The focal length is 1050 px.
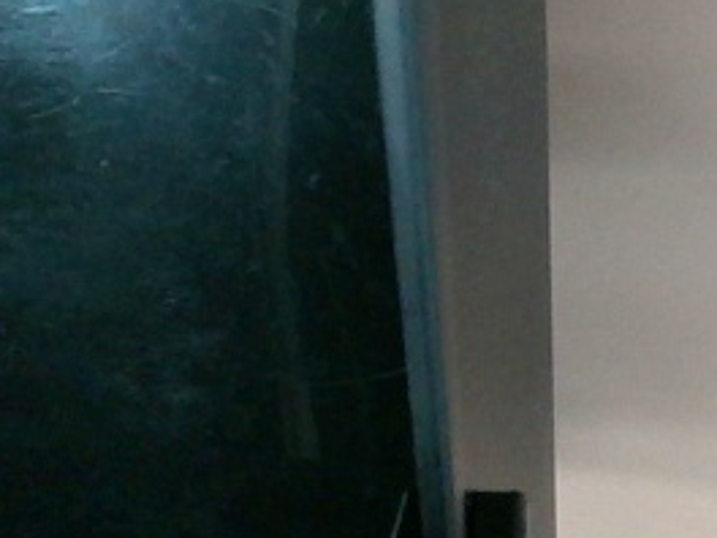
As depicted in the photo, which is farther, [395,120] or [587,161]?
[587,161]

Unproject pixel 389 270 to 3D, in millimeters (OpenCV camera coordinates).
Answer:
(7, 0, 231)

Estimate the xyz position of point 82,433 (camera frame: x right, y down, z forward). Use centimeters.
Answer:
(-6.7, 4.0, 28.0)

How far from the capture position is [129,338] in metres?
0.26

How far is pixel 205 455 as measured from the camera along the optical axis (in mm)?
269

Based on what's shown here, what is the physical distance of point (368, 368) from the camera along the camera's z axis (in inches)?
9.58

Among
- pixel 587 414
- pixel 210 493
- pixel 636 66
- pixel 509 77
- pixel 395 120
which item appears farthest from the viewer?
pixel 587 414

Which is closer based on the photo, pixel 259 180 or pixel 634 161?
pixel 259 180

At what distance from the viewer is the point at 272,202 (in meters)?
0.23

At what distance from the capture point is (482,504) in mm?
148

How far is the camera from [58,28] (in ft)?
0.78

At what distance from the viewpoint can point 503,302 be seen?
155 mm

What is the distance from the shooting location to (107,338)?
0.27m

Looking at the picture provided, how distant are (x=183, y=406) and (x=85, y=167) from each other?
0.201 feet

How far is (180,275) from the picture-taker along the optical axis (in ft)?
0.82

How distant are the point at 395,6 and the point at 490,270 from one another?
4.8cm

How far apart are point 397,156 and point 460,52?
1.8 centimetres

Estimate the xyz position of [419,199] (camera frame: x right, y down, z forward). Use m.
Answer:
(0.007, -0.008, 0.119)

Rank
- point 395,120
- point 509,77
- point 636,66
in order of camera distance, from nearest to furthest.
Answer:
point 395,120 < point 509,77 < point 636,66

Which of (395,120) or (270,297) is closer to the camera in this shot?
(395,120)

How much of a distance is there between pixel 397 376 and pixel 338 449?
2.6 centimetres

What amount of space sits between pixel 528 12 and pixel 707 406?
226 millimetres

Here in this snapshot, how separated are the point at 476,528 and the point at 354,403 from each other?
0.10 meters
